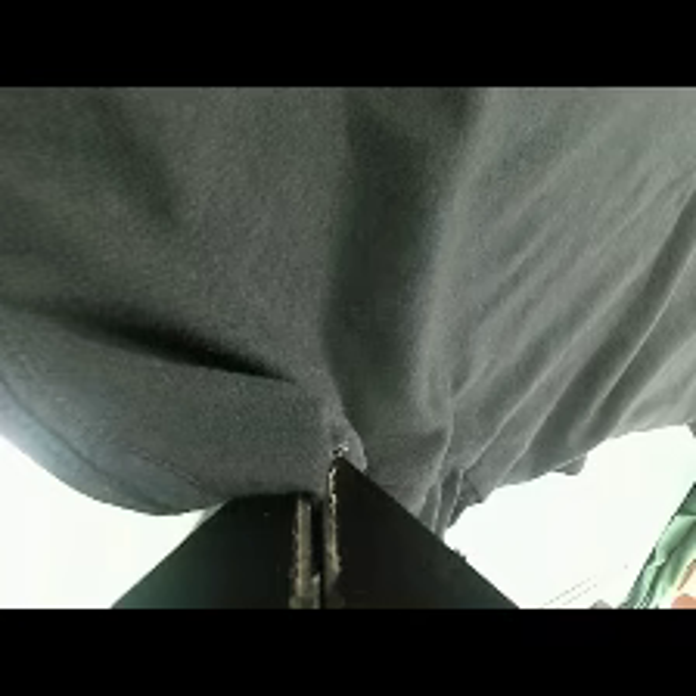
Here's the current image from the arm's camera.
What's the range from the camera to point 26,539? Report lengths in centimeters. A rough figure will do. approximately 16 centimeters
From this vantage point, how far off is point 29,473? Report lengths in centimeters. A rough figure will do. approximately 15 centimeters
